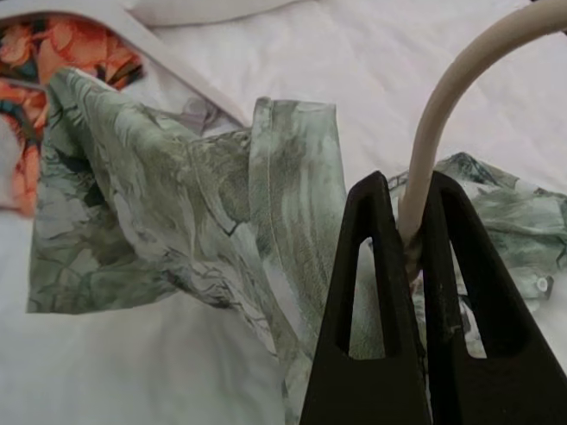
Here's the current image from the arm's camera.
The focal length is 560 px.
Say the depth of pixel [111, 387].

0.464 m.

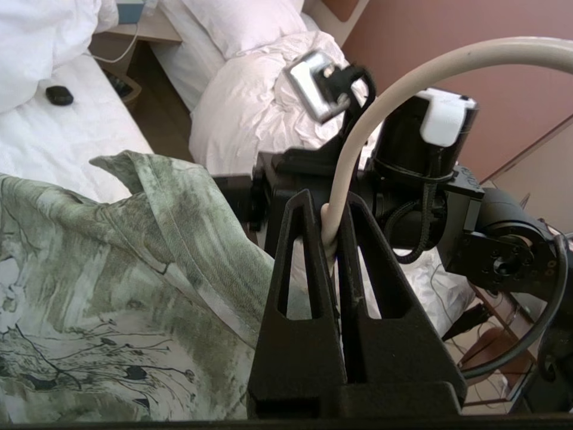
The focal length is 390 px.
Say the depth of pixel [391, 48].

2.314 m.

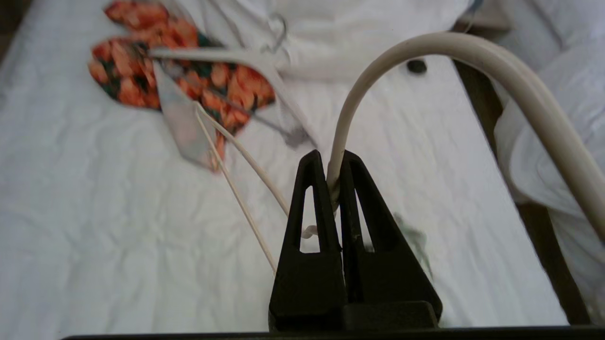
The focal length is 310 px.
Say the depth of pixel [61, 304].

0.476 m.

